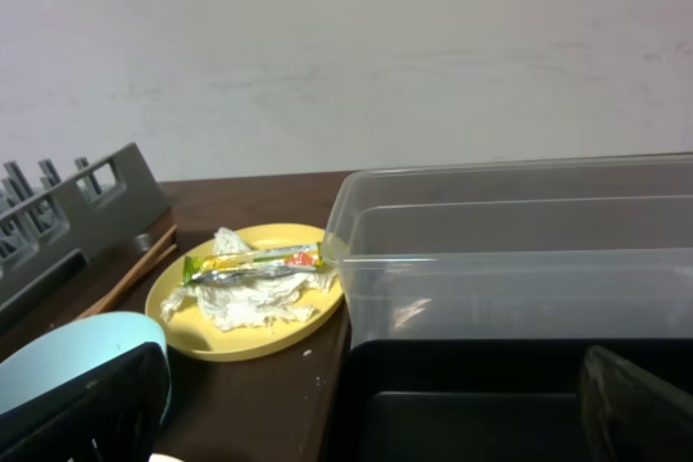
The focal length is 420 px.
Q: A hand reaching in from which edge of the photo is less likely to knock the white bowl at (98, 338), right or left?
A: Right
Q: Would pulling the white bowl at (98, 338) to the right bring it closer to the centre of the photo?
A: Yes
